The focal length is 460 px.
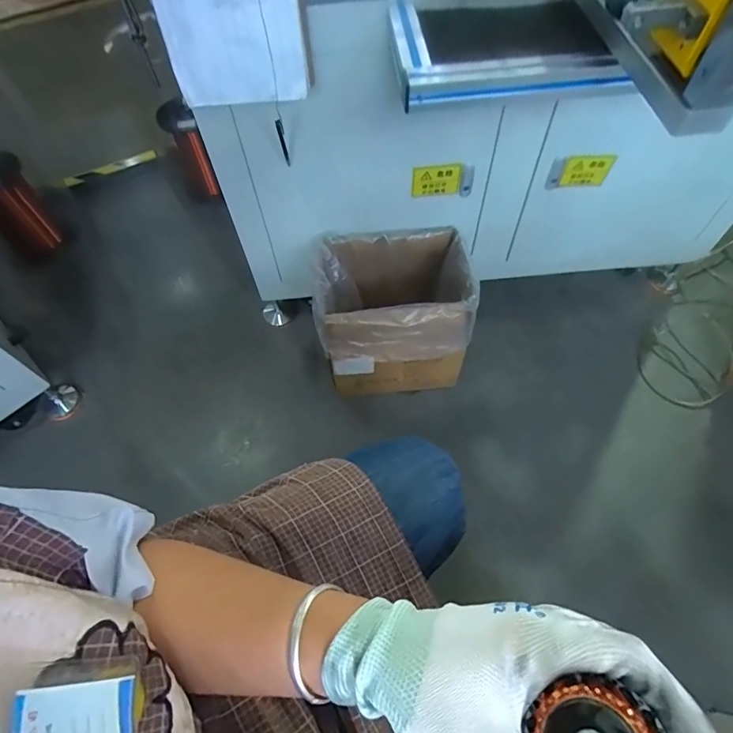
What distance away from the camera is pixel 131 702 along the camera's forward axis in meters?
0.207

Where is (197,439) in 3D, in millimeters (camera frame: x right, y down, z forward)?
(-513, 221, 1395)

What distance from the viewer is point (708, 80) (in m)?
0.445

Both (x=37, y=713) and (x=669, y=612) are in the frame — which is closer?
(x=37, y=713)

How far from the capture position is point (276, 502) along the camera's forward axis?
463 millimetres

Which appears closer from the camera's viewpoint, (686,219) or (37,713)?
(37,713)

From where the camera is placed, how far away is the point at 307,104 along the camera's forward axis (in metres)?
0.802

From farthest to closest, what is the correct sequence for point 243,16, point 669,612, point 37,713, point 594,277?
point 594,277 > point 669,612 > point 243,16 > point 37,713

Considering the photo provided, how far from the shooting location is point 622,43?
0.543 metres

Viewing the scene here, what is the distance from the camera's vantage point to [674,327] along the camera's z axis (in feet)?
4.344

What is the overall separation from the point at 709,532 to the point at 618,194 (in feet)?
2.718

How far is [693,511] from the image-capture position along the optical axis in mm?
1120

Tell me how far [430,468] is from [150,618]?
29.9 centimetres

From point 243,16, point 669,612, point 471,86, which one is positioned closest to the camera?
point 471,86

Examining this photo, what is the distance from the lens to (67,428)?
128.1cm

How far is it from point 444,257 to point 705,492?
86.6cm

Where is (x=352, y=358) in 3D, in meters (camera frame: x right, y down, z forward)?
(-0.033, -0.018, 1.096)

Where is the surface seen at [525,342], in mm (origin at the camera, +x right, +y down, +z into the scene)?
(506, -77, 1467)

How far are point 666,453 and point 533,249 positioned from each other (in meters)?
0.623

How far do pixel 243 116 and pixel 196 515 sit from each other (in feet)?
2.303

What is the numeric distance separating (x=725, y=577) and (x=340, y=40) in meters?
1.346

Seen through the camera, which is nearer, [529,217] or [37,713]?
[37,713]

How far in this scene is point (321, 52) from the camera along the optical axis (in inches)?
29.78
